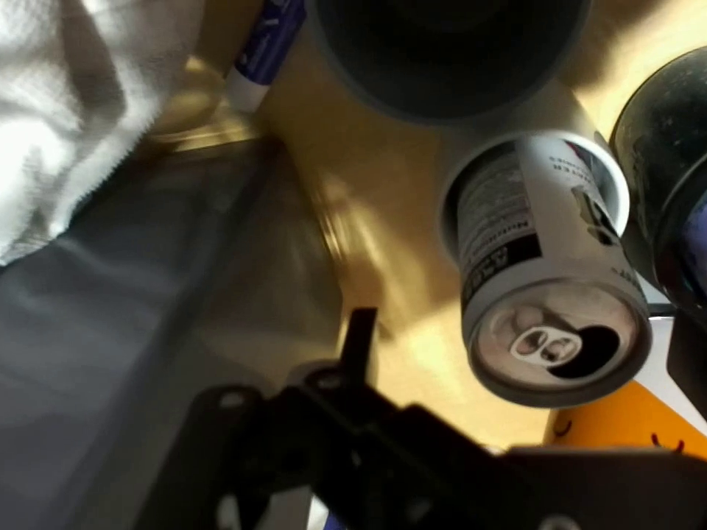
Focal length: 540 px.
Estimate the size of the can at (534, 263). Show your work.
Real span ≈ 10.6 cm
Endpoints: (496, 147), (581, 403)
Apparent span = √((581 − 496)² + (403 − 147)²) = 270 px
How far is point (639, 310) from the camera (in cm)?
17.2
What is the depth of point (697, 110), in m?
0.24
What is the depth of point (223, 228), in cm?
22.2
